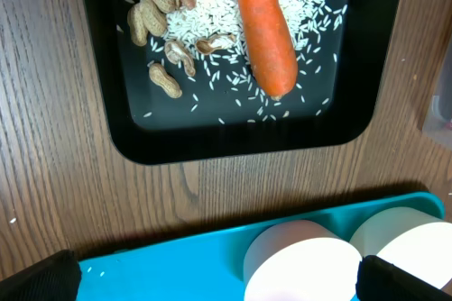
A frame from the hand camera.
| nearer to end effector the white bowl at (418,241) vs the big teal serving tray at (169,282) | big teal serving tray |
| left or right the carrot at (269,41) | right |
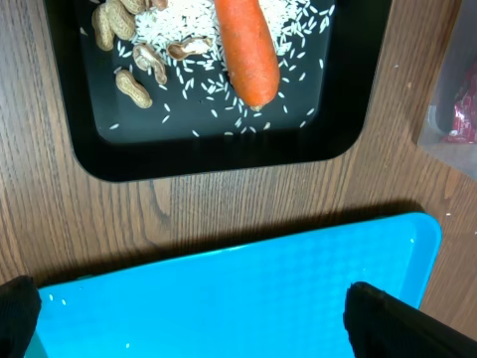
| left or right the black tray at (148,152) | left |
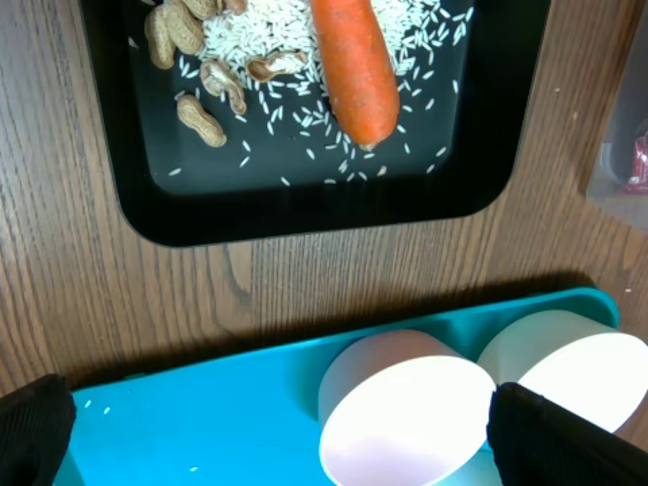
| left or right the white bowl at (582,363) | right |
